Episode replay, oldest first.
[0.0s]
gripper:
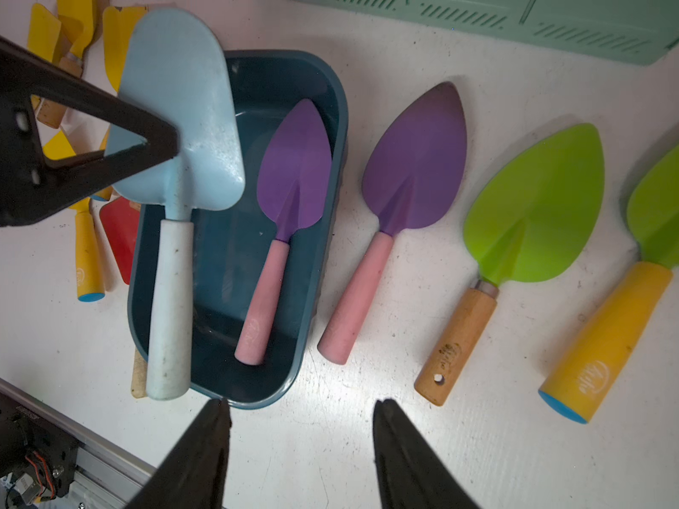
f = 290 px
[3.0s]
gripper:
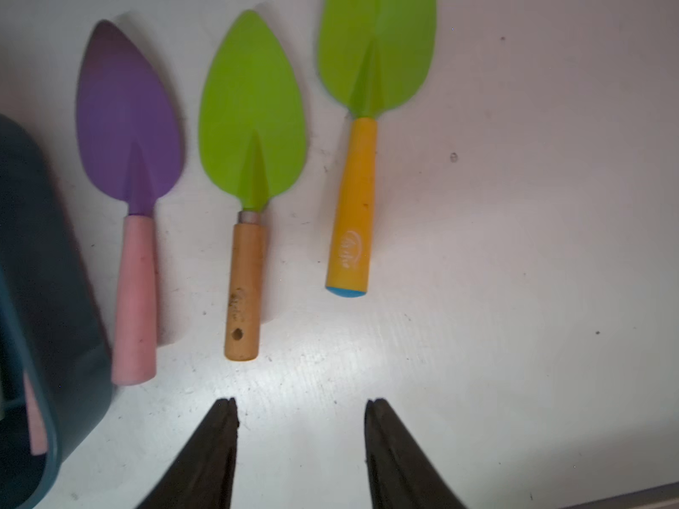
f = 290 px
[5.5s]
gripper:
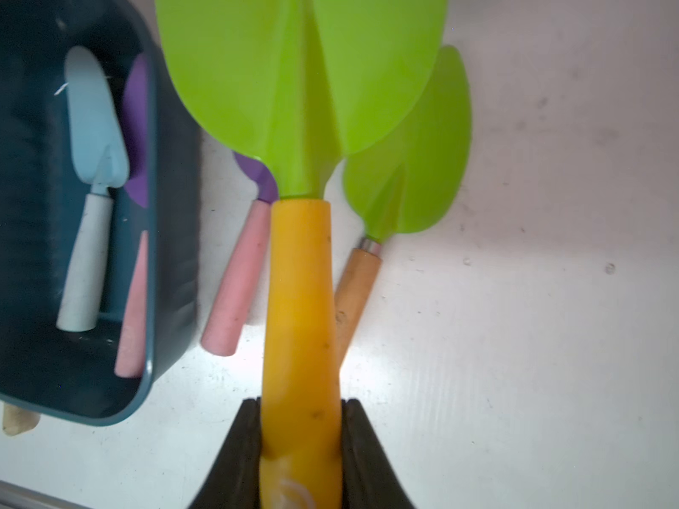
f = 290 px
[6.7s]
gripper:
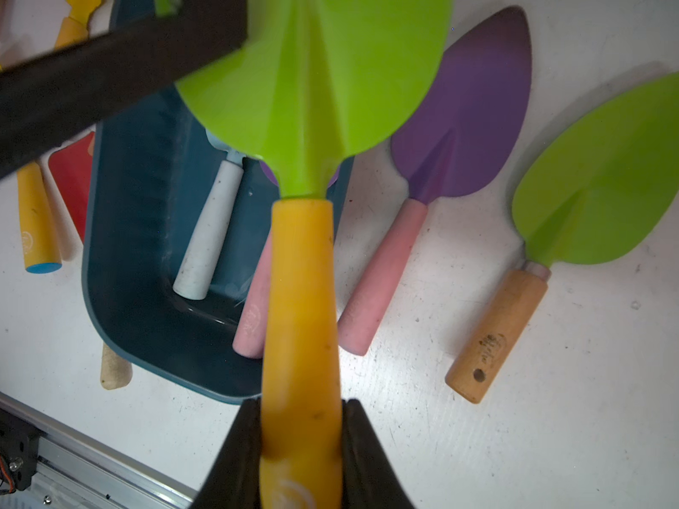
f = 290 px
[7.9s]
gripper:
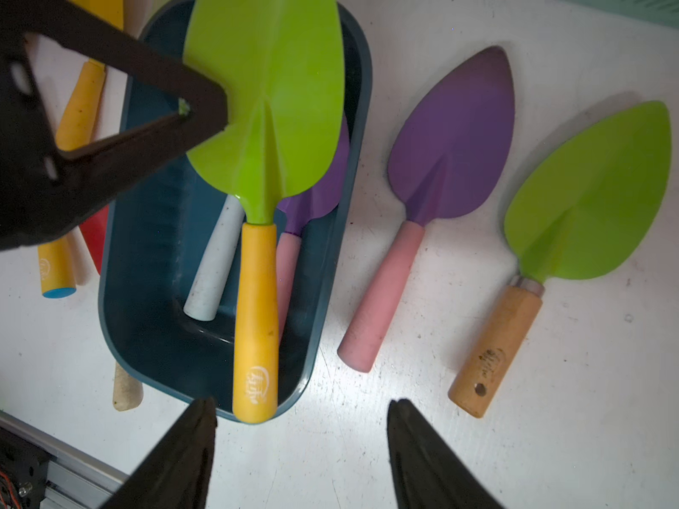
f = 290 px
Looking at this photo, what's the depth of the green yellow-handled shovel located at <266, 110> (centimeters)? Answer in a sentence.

In this image, the depth of the green yellow-handled shovel located at <266, 110> is roughly 13.3cm.

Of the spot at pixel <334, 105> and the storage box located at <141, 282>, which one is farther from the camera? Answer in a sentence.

As for the storage box located at <141, 282> and the spot at pixel <334, 105>, the farther away is the storage box located at <141, 282>.

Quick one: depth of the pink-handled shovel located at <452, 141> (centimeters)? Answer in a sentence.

In this image, the depth of the pink-handled shovel located at <452, 141> is roughly 21.1cm.

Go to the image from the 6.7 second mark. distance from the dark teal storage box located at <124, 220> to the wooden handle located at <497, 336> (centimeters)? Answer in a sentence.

The real-world distance between the dark teal storage box located at <124, 220> and the wooden handle located at <497, 336> is approximately 26.7cm.

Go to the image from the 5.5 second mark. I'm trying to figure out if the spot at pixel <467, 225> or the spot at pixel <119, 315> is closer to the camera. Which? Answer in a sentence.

The spot at pixel <467, 225> and the spot at pixel <119, 315> differ in depth, and the closer of them is the spot at pixel <467, 225>.

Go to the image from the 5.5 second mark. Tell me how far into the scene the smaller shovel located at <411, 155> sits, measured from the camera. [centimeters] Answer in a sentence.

Seen from the camera, the smaller shovel located at <411, 155> lies at a depth of 19.5cm.

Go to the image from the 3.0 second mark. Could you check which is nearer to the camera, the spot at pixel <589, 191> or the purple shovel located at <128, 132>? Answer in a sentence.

Between the spot at pixel <589, 191> and the purple shovel located at <128, 132>, the one closer to the camera is the purple shovel located at <128, 132>.

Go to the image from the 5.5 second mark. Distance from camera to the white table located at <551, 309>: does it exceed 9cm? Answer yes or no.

yes

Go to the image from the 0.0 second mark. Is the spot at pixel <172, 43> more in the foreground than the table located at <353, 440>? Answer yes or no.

yes

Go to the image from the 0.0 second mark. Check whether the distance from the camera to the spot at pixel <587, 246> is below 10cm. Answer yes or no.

no

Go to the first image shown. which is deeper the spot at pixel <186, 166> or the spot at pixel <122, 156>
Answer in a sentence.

Between the spot at pixel <186, 166> and the spot at pixel <122, 156>, the more distant from the lens is the spot at pixel <186, 166>.

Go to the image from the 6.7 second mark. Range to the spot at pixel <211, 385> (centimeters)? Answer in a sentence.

The distance from the camera to the spot at pixel <211, 385> comes out to 17.7cm.

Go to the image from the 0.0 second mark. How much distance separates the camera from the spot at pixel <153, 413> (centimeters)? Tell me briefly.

The spot at pixel <153, 413> sits 30.2cm from the camera.

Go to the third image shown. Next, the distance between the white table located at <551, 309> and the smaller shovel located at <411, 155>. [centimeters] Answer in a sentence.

A straight line from the white table located at <551, 309> to the smaller shovel located at <411, 155> would be 12.9cm long.

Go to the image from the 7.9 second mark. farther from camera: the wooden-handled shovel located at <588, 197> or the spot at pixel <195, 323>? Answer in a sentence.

Measured from the camera, the farther of the wooden-handled shovel located at <588, 197> and the spot at pixel <195, 323> is the spot at pixel <195, 323>.

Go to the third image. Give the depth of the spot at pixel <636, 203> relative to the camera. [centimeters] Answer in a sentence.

Along the camera's viewing axis, the spot at pixel <636, 203> is 19.0cm out.

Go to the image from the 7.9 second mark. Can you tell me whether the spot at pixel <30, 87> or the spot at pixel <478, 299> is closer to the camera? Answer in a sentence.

Between the spot at pixel <478, 299> and the spot at pixel <30, 87>, the nearer to the camera turns out to be the spot at pixel <30, 87>.

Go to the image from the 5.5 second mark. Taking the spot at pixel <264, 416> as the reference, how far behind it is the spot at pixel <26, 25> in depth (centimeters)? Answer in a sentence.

The spot at pixel <26, 25> sits deeper in the scene than the spot at pixel <264, 416>, by 9.6cm.

